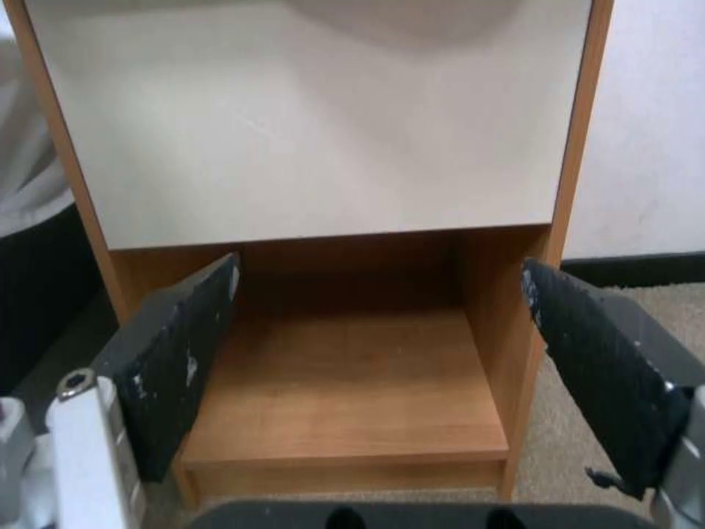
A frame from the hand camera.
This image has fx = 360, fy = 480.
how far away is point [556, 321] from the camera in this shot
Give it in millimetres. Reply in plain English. Depth: 94 mm.
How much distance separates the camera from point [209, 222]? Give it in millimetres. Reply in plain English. Roughly 272 mm from the viewpoint.
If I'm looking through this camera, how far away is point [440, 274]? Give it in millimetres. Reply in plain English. Point [440, 274] sits about 611 mm away.
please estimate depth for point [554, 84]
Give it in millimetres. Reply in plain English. Point [554, 84] sits about 231 mm away.
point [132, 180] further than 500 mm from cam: nope
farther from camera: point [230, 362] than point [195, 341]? yep
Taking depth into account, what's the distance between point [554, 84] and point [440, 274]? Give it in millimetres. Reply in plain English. It comes to 394 mm.
